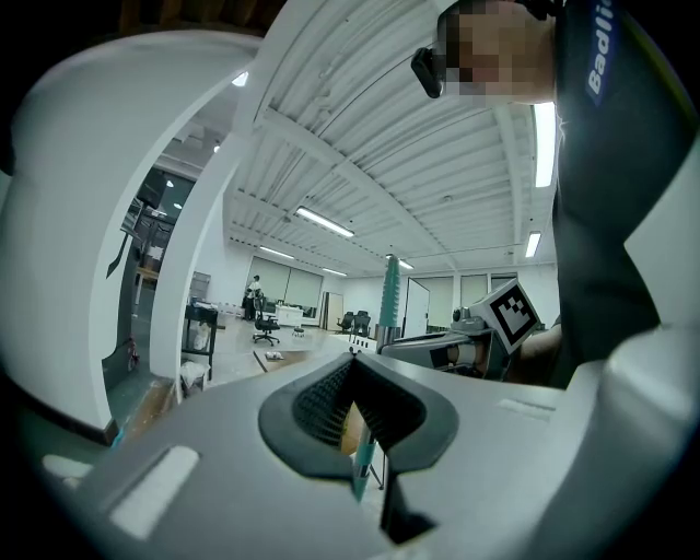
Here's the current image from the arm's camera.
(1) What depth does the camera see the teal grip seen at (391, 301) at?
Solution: 0.204 m
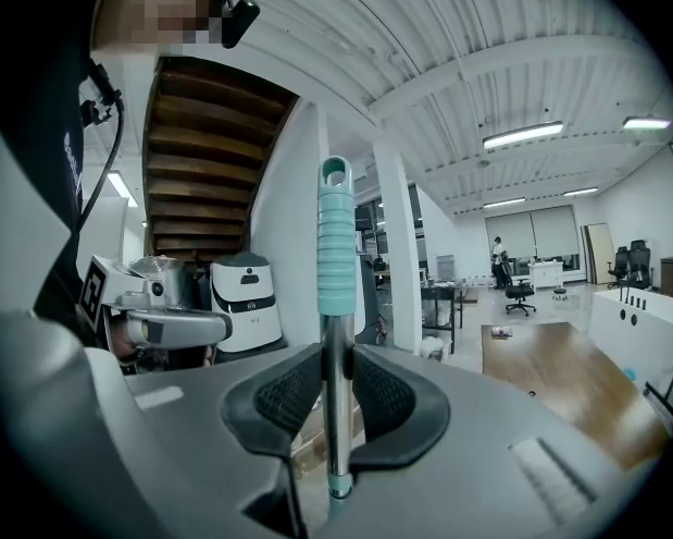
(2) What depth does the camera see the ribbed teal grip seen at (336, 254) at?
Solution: 0.096 m
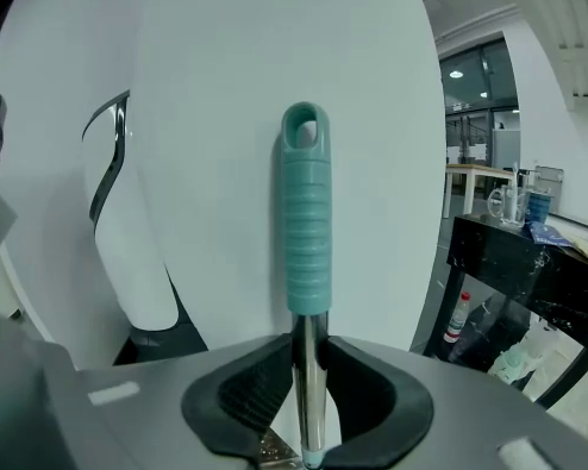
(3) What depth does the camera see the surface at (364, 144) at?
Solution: 0.090 m
